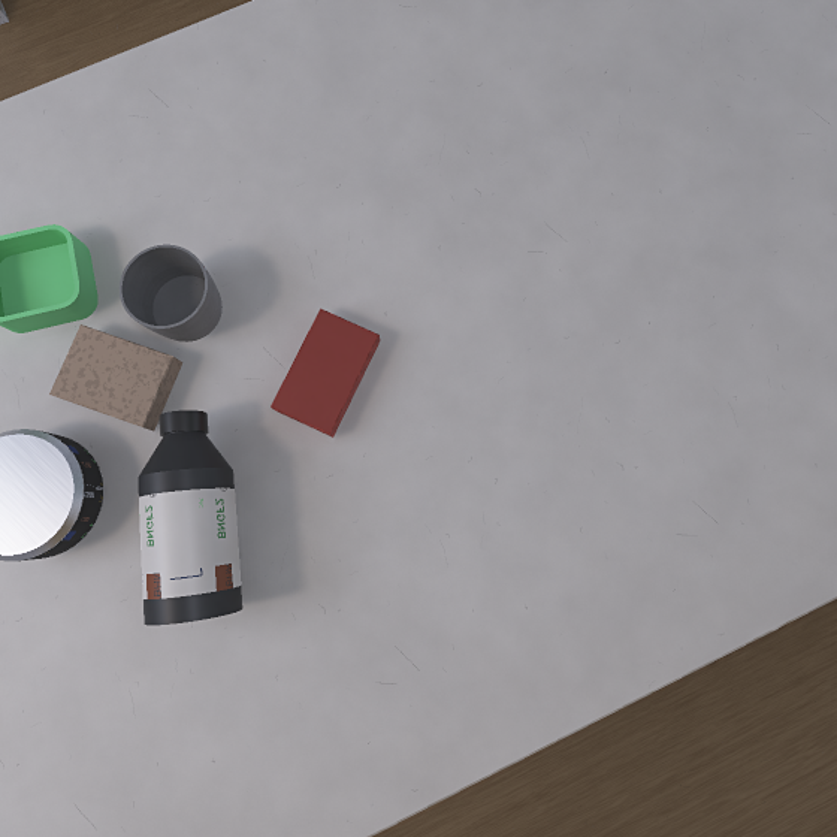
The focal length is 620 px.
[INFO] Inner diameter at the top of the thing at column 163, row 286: 5.5 centimetres
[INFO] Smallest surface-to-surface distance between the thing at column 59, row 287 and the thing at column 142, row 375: 1.3 centimetres
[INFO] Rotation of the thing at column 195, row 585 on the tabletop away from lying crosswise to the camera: 83 deg
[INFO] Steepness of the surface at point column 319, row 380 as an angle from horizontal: 0 deg
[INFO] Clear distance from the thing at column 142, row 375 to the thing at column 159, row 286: 1.1 centimetres
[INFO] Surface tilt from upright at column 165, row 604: 76 deg
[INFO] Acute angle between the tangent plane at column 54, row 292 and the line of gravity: 90 deg
